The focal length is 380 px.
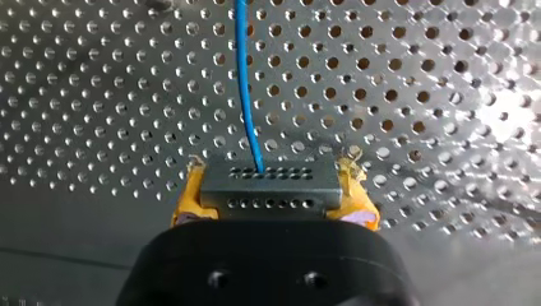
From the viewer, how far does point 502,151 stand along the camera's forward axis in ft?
0.822

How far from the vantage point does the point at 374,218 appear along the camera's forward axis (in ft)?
0.391

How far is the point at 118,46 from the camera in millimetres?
288

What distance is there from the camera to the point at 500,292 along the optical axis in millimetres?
273

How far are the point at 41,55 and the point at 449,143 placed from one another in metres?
0.313

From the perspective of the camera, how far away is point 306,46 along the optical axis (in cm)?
26.0

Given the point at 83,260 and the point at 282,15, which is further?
the point at 83,260

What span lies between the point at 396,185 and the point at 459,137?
5.2cm

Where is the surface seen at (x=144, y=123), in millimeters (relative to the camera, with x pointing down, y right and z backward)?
(-27, -97, -299)

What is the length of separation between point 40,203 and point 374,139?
29.0 cm

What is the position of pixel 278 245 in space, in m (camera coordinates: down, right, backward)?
(0.019, 0.002, -0.082)

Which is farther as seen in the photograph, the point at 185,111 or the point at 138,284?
the point at 185,111

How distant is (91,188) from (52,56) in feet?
0.360

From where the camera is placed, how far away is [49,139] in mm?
324

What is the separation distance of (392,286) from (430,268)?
0.232 m

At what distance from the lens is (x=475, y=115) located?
0.249 m

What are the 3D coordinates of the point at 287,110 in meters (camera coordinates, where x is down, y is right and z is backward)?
(-0.034, 0.013, -0.273)

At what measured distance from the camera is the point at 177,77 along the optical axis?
0.284m

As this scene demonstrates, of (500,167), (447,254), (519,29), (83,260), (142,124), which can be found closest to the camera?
(519,29)

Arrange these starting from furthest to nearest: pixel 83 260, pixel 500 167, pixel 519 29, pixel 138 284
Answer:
pixel 83 260, pixel 500 167, pixel 519 29, pixel 138 284

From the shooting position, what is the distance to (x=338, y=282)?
0.241 ft

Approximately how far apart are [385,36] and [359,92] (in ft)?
0.128

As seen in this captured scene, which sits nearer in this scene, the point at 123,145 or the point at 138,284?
the point at 138,284
